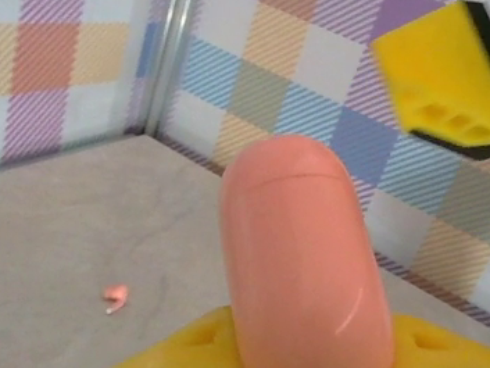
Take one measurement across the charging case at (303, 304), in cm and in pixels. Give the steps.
Physical span ≈ 1.9 cm
Endpoints: (234, 320), (383, 286)
Apparent span = sqrt((383 - 234)^2 + (320 - 286)^2) = 153 px
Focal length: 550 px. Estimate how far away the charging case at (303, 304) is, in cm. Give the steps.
Distance = focal length * physical span / apparent span = 550 * 1.9 / 153 = 6.8 cm
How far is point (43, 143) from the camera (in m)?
0.720
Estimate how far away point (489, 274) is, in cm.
72.2
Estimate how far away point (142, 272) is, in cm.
55.3
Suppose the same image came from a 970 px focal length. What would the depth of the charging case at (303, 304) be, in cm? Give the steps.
Distance = focal length * physical span / apparent span = 970 * 1.9 / 153 = 12.0 cm
